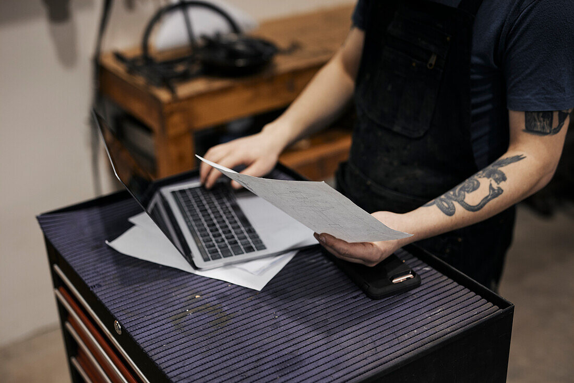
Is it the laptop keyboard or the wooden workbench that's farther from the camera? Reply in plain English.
It's the wooden workbench.
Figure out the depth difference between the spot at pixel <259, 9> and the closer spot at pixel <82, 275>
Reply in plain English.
1.41 meters.
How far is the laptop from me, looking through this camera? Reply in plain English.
Close to 1.58 meters.
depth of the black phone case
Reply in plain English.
Close to 1.39 meters.
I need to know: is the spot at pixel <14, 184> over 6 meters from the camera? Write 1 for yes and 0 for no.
0
